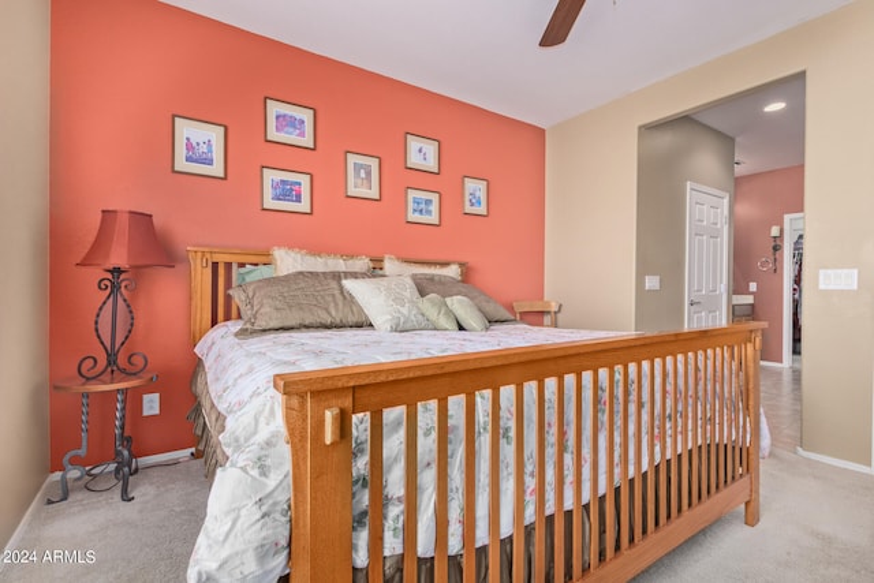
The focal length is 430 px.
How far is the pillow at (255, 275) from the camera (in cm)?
254.1
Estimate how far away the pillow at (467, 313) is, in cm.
237.1
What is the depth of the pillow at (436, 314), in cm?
228.7
